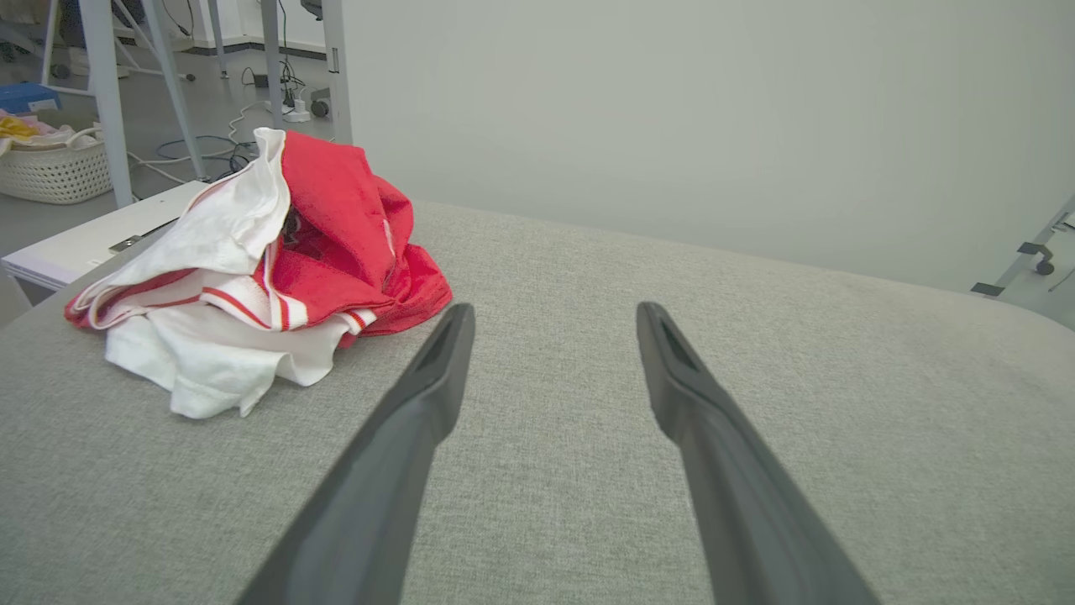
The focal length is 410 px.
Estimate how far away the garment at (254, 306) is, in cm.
25.0
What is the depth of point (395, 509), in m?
0.06
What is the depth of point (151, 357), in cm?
21.6
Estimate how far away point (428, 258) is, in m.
0.30
